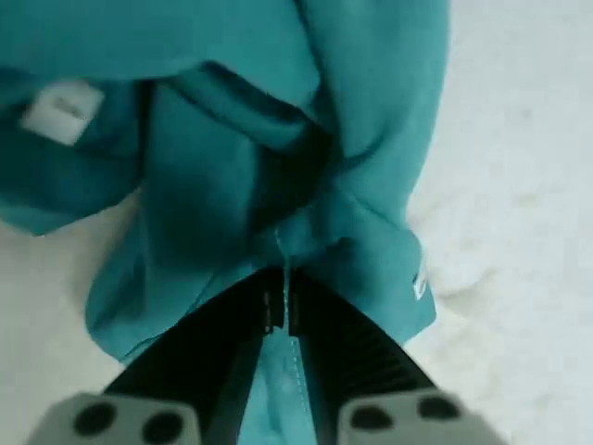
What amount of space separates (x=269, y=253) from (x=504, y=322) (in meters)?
0.106

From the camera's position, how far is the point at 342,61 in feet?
0.366

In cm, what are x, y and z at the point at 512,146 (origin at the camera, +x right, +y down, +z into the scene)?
(7.8, -2.9, 15.7)

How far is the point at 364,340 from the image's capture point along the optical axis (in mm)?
102

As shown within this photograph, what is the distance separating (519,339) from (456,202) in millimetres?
67

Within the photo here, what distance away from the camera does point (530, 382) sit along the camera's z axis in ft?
0.597

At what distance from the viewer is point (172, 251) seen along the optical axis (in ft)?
0.461

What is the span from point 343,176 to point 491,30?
0.079 metres

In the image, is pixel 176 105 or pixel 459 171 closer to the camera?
pixel 176 105

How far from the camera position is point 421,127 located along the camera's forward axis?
125mm

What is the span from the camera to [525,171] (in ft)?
0.522

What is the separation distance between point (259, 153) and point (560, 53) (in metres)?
0.114

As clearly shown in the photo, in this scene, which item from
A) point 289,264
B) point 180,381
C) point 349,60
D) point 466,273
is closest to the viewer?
point 180,381

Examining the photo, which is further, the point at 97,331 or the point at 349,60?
the point at 97,331

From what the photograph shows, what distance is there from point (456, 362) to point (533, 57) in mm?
123

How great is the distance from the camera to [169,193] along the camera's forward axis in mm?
135

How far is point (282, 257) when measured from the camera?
0.136m

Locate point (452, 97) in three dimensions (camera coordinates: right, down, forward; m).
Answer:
(0.053, -0.045, 0.151)

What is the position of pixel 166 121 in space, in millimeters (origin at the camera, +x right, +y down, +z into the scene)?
(-42, -31, 129)

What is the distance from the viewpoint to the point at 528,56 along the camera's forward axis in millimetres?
149

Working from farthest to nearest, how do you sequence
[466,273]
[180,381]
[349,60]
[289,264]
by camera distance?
1. [466,273]
2. [289,264]
3. [349,60]
4. [180,381]
